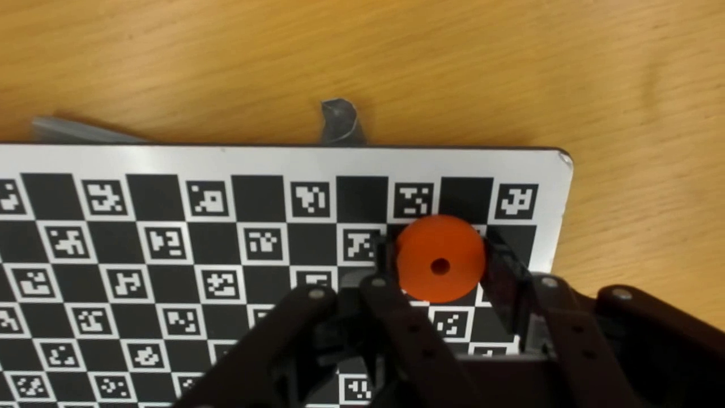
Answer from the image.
The spot at pixel (103, 240) lies at roughly 17.0 cm from the camera.
The spot at pixel (323, 120) lies at roughly 17.0 cm from the camera.
The spot at pixel (200, 238) lies at roughly 16.9 cm from the camera.
The spot at pixel (542, 378) lies at roughly 9.0 cm from the camera.
The spot at pixel (591, 204) lies at roughly 18.2 cm from the camera.
The spot at pixel (463, 246) lies at roughly 15.3 cm from the camera.
Measured point to point, the spot at pixel (591, 204) and the spot at pixel (30, 42) are 23.7 cm apart.
The spot at pixel (103, 240) and the spot at pixel (542, 378) are 16.7 cm apart.
